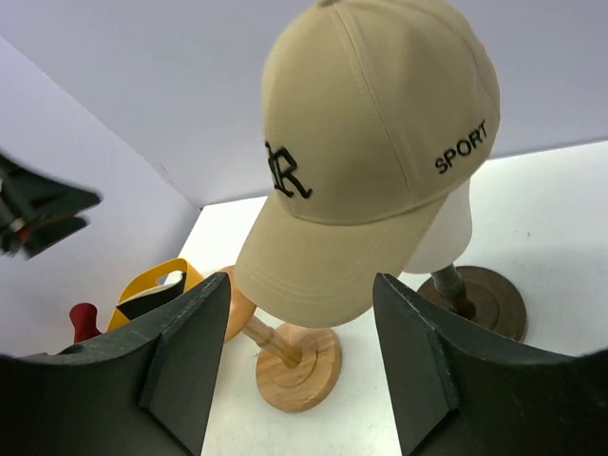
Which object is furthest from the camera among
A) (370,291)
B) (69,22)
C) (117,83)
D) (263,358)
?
(117,83)

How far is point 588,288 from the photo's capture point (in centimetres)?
47.1

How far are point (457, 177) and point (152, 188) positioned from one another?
0.955 m

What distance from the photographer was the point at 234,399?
64.9cm

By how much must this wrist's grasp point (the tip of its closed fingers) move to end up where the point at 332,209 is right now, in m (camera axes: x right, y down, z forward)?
(0.024, -0.031, 0.111)

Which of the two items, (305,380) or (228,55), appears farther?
(228,55)

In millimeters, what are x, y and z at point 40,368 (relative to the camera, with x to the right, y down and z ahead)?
(-32, 17, 45)

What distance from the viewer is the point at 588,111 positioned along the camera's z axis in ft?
1.855

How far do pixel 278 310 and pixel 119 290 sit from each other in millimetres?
805

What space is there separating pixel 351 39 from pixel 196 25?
54.0 cm

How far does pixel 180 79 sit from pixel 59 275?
0.510 meters

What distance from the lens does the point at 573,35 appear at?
1.615 ft

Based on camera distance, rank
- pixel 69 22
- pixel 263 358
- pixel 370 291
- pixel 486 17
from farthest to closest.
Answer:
pixel 69 22 → pixel 263 358 → pixel 486 17 → pixel 370 291

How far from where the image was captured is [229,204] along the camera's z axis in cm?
105.6

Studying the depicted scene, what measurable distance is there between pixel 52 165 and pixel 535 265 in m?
0.960

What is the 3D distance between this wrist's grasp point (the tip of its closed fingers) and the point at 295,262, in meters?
0.129

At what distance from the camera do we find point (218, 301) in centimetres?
13.0

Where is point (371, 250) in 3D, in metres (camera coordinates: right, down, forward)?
(0.049, 0.016, 0.261)

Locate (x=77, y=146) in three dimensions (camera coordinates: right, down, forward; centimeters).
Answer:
(-53.4, -19.0, 88.0)

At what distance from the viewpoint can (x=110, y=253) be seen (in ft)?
3.041

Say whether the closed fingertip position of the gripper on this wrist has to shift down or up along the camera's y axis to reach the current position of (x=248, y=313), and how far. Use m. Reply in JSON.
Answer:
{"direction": "down", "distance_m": 0.088}

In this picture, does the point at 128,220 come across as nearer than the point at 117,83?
No

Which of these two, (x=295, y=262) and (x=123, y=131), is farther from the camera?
(x=123, y=131)

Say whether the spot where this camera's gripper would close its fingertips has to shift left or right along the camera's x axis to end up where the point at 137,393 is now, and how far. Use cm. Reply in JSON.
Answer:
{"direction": "left", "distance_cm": 2.8}

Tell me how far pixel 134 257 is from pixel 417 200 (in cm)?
90.0

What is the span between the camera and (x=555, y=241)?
528 millimetres

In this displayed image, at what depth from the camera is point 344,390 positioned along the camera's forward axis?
1.826 feet
